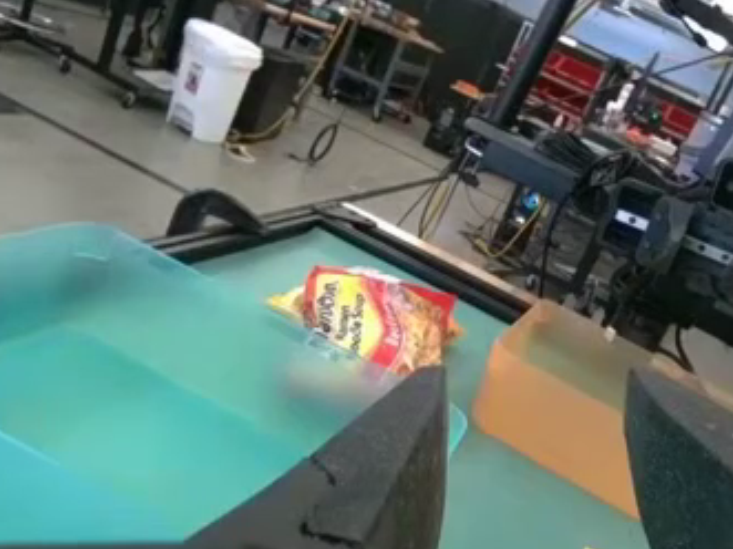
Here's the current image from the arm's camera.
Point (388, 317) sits 53.4 centimeters from the camera.
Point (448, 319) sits 59.4 centimeters from the camera.
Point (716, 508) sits 7.0 centimeters from the camera.
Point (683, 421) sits 7.9 centimeters from the camera.
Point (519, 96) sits 115.4 centimeters from the camera.
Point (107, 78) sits 456.9 centimeters from the camera.
